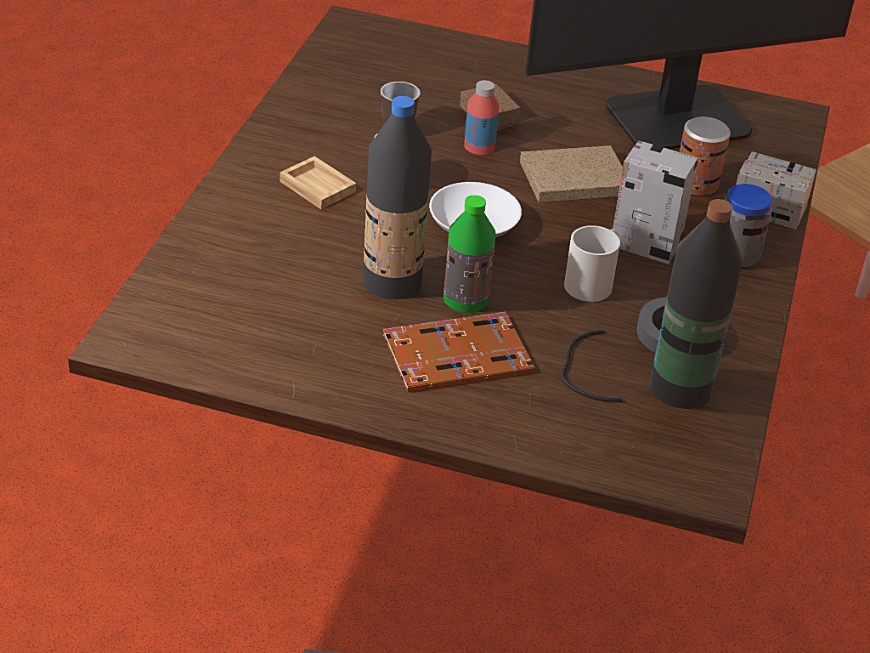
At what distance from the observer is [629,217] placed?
242.1 cm

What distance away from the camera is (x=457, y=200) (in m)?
2.516

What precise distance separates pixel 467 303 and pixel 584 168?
16.25 inches

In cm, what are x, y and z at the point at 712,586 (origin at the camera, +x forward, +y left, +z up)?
(306.7, -53.7, -50.2)

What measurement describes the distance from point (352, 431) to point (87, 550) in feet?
3.650

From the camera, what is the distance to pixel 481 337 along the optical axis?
2.263 m

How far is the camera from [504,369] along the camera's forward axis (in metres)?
2.212

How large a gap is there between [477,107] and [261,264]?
1.563 feet

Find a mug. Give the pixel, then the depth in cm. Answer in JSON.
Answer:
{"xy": [591, 263], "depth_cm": 231.3}

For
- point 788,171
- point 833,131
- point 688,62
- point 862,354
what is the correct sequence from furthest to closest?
point 833,131, point 862,354, point 688,62, point 788,171

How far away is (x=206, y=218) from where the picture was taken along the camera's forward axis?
2.456 meters

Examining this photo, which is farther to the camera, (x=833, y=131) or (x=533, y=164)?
(x=833, y=131)

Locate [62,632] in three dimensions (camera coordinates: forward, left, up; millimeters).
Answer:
(2880, 677, -555)

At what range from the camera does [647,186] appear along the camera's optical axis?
7.796ft

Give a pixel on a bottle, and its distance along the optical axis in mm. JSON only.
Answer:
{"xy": [482, 120], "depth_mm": 2602}

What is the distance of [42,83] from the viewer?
431.3 cm

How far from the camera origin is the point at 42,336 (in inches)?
138.07

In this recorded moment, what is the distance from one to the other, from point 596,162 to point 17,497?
1.352m

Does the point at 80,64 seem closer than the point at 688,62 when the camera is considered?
No
